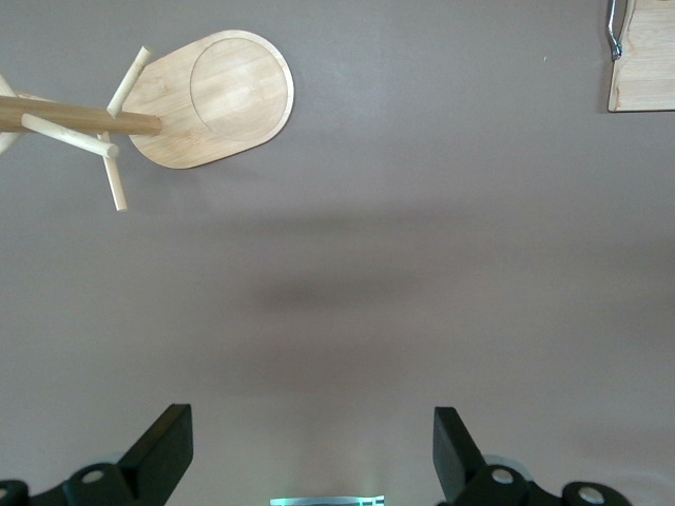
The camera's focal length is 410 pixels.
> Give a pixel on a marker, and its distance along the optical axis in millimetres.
No marker in view, so I can't say.
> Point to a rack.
(215, 100)
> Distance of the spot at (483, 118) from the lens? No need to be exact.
524 millimeters
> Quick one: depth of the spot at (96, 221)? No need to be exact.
553 millimeters
